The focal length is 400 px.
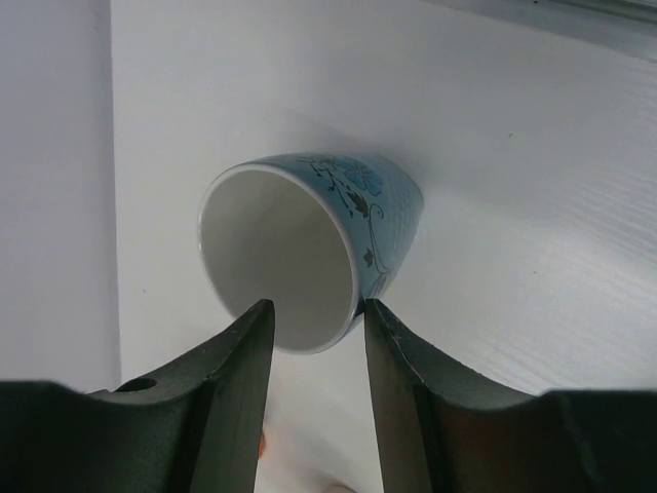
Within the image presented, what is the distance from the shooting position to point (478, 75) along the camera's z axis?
0.618ft

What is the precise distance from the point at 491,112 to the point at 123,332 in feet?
1.501

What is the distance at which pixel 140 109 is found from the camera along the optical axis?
325 millimetres

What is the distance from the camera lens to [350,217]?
5.55 inches

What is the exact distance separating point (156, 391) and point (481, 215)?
0.605 feet

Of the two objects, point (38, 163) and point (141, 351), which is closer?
point (38, 163)

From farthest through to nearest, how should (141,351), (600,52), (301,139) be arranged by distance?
1. (141,351)
2. (301,139)
3. (600,52)

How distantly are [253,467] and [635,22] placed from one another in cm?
20.8

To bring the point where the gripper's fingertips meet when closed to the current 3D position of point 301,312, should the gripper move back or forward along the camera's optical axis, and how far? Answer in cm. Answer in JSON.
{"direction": "forward", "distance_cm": 3.8}

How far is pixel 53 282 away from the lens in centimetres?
38.4

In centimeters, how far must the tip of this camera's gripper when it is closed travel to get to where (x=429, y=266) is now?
10.7

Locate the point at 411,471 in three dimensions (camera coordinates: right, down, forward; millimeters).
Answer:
(15, 39, 70)

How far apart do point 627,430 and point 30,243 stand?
42.3 cm

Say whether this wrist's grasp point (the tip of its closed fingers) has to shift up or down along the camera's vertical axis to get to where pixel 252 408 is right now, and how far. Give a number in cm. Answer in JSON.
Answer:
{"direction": "down", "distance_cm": 2.0}

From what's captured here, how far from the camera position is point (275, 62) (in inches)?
9.58

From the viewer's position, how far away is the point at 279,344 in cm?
17.3

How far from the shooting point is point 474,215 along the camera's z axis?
211 millimetres

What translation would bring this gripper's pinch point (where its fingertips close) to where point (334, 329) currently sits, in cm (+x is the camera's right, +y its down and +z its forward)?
(0.6, 1.2, 1.6)

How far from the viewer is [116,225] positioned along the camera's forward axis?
0.403 metres

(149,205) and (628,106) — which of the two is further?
(149,205)

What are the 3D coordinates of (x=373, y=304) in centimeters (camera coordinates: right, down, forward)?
(1.5, 1.8, 13.4)

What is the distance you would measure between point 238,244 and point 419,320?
0.410 feet

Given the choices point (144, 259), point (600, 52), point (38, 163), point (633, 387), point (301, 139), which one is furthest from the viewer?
point (144, 259)

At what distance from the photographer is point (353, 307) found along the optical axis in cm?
14.6

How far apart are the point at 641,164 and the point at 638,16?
57 millimetres

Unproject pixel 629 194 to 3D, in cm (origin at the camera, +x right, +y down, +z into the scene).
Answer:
(13.1, -2.4, 17.3)

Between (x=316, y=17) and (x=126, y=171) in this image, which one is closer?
(x=316, y=17)
